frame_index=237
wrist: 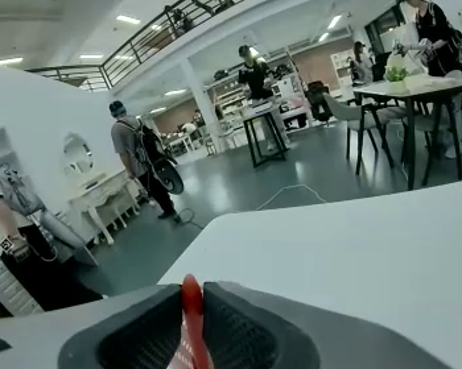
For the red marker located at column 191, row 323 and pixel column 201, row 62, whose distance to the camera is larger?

pixel column 201, row 62

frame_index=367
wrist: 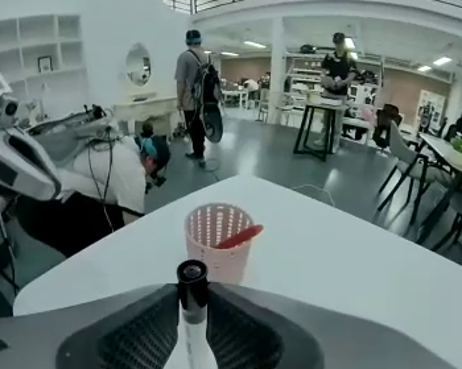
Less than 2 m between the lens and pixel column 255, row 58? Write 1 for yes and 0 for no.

0

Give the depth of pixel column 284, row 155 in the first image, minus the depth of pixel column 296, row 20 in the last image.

-0.49 m

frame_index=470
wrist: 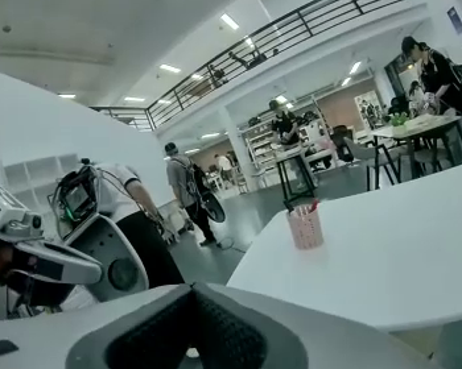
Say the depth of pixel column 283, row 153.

3.25 m

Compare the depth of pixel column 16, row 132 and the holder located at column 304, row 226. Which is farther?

pixel column 16, row 132

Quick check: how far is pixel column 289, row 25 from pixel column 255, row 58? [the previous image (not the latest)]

1.21 m

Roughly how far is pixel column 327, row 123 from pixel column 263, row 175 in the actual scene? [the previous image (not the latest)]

1.34 m

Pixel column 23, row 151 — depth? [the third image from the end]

1.52 m

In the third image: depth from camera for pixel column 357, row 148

2.14 m

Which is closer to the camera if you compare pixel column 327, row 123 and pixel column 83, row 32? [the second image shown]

pixel column 83, row 32

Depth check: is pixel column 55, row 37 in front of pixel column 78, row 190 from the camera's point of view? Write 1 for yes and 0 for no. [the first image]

0

